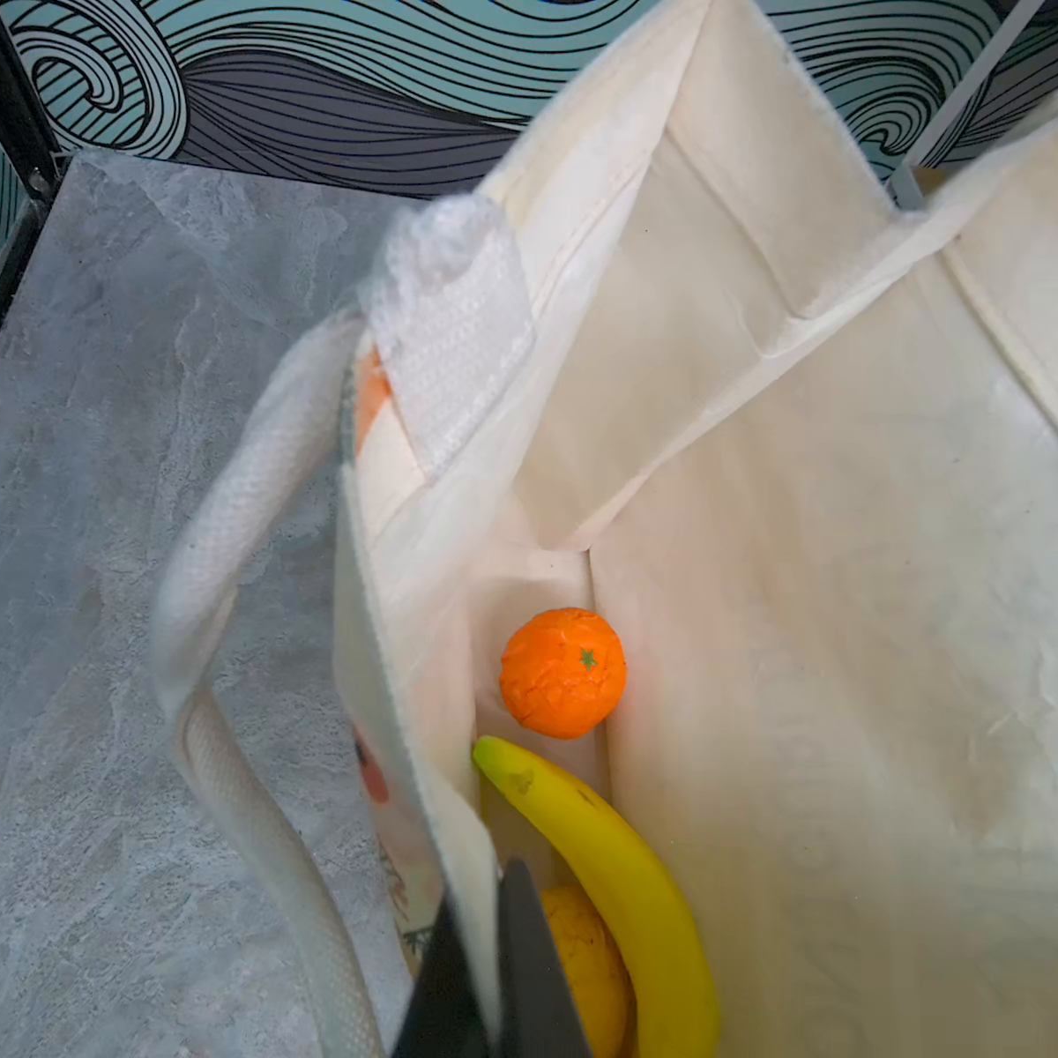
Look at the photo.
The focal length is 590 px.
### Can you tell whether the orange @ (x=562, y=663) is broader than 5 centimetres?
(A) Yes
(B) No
(A)

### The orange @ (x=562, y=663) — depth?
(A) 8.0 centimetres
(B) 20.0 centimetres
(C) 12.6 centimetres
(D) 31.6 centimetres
(D)

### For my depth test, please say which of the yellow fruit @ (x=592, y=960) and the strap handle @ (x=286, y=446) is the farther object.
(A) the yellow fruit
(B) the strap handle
(A)

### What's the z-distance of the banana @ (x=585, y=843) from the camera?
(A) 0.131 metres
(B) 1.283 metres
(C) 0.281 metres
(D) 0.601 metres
(C)

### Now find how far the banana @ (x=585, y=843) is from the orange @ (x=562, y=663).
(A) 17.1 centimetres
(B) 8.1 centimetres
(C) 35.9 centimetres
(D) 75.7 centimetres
(B)

